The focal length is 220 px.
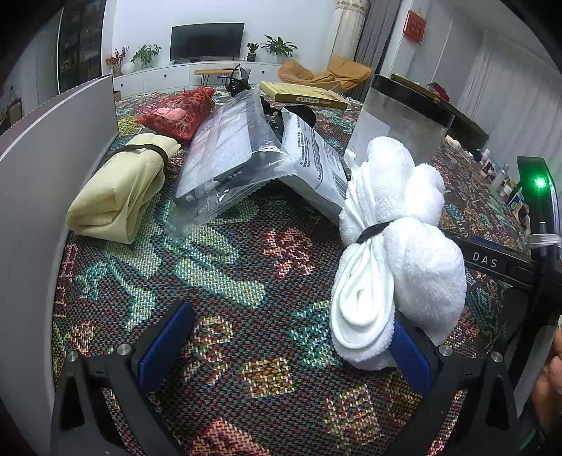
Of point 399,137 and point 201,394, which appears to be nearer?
point 201,394

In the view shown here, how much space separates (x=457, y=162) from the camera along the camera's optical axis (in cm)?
43.1

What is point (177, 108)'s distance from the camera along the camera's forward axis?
0.19m

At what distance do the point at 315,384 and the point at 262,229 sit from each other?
10.3 centimetres

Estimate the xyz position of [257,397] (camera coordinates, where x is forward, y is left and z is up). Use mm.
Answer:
(82, 12, -74)

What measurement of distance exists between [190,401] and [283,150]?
144mm

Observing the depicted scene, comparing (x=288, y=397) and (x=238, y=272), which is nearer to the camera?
(x=288, y=397)

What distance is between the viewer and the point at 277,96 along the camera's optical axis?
35.5 cm

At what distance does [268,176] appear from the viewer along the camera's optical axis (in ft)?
0.37

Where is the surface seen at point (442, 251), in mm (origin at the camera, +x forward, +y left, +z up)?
(67, -61, -4)

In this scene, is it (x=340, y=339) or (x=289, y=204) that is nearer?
(x=340, y=339)

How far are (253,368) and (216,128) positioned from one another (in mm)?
193

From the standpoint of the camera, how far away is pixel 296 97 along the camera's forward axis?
0.37 m

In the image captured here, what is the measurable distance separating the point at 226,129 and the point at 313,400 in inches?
7.75

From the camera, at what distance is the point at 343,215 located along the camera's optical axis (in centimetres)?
12.2

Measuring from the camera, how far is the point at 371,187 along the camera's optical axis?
105 mm

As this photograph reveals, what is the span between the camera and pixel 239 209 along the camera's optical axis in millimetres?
156

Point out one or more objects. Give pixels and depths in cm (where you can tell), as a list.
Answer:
- green light [540, 183]
- white rolled towel [397, 256]: 8.1 cm
- yellow folded cloth [123, 189]: 9.9 cm
- yellow box [302, 96]: 37.3 cm
- grey panel [35, 196]
- red pouch [179, 112]: 19.3 cm
